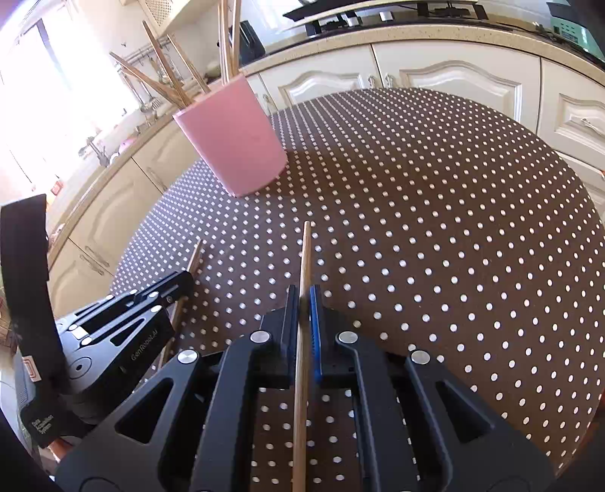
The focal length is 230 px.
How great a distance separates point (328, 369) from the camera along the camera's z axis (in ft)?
0.217

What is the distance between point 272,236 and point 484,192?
0.172 m

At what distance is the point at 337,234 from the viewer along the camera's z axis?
16.2 cm

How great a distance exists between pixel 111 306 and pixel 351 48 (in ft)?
2.148

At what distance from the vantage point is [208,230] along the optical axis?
8.96 inches

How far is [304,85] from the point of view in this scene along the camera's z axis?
616mm

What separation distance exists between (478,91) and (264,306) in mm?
587

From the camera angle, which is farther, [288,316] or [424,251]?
[424,251]

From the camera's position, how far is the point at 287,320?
0.092 m

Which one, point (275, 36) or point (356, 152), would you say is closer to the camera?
point (356, 152)

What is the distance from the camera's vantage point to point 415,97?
0.253m

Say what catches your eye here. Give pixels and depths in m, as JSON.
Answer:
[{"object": "cup", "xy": [235, 140], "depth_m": 0.196}]

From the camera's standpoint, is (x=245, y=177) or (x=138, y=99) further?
(x=138, y=99)

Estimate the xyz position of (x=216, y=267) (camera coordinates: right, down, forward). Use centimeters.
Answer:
(-7.6, 2.9, 18.8)

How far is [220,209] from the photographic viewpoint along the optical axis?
0.244 m

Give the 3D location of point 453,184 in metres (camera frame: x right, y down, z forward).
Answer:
(0.113, -0.037, 0.148)

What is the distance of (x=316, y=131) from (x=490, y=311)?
0.268 meters

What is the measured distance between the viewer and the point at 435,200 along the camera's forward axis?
5.76 inches
